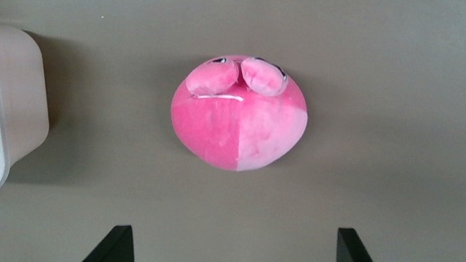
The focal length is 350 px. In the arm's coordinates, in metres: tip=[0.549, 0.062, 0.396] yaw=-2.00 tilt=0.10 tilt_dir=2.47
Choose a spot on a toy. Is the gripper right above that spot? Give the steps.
Toy: pixel (238, 109)
Spot straight below the gripper: (256, 112)
Gap right in the picture ≈ -0.020 m
Gap up in the picture ≈ 0.005 m
Picture right, in the arm's axes = (cos(yaw), sin(yaw)) = (cos(-2.00), sin(-2.00)) = (-0.416, -0.909)
Picture up, in the arm's axes = (-sin(yaw), cos(yaw)) = (0.909, -0.416)
Move = gap right × picture right + gap up × picture up = -0.020 × (-0.416, -0.909) + 0.005 × (0.909, -0.416) = (0.013, 0.016) m
Target = tip + move = (0.549, 0.062) + (0.013, 0.016) = (0.562, 0.078) m
Distance to move = √(0.013² + 0.016²) = 0.021 m
Lined up (within 0.02 m)? 0.021 ≥ 0.02, so no
